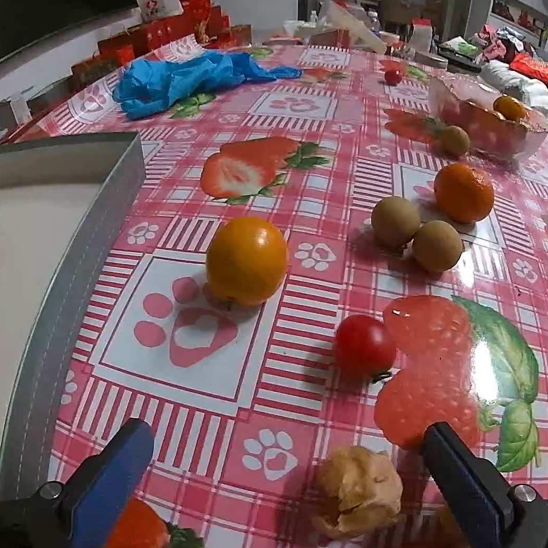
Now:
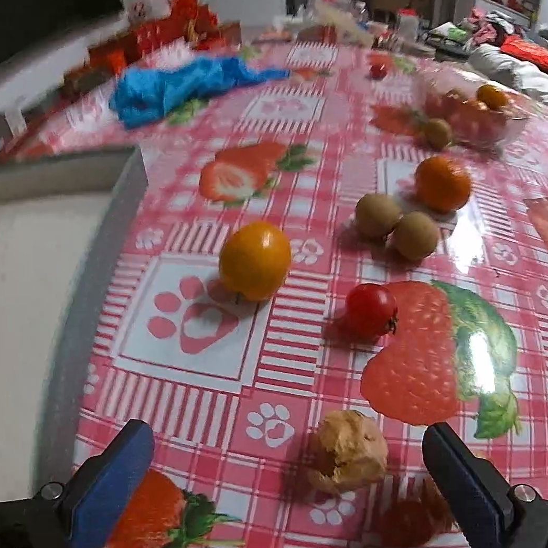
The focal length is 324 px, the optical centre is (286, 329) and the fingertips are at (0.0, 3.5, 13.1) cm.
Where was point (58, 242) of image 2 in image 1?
[46, 232]
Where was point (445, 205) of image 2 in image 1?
[466, 216]
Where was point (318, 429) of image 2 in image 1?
[324, 463]
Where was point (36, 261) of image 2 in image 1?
[21, 252]
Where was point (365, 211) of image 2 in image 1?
[382, 216]
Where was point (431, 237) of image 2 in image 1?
[454, 248]
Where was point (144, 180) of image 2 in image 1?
[142, 171]
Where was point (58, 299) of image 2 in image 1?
[39, 294]
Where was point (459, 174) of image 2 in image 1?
[482, 183]
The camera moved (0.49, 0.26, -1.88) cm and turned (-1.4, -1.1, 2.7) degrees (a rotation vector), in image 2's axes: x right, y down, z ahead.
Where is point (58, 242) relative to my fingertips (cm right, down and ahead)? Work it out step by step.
In image 1: (46, 232)
Lens distortion: too large to triangulate
Depth ~ 16.7 cm
Right of the camera ~ -14.8 cm
Down from the camera ~ -5.7 cm
Offset = (right, down, depth) - fingertips = (-14.8, -5.7, 16.7) - (0.0, 3.5, 13.1) = (-14.8, -9.2, 3.6) cm
Between the fingers? no
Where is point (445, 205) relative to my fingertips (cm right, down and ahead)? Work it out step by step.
In image 1: (466, 216)
Lens distortion: too large to triangulate
Depth ~ 17.7 cm
Right of the camera ~ 10.1 cm
Down from the camera ~ -7.9 cm
Offset = (right, down, depth) - fingertips = (10.1, -7.9, 17.7) - (0.0, 3.5, 13.1) = (10.1, -11.4, 4.6) cm
Between the fingers? no
